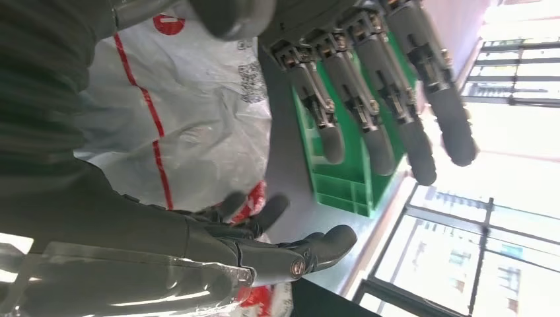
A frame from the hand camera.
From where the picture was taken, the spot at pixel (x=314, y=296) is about 13 inches away.
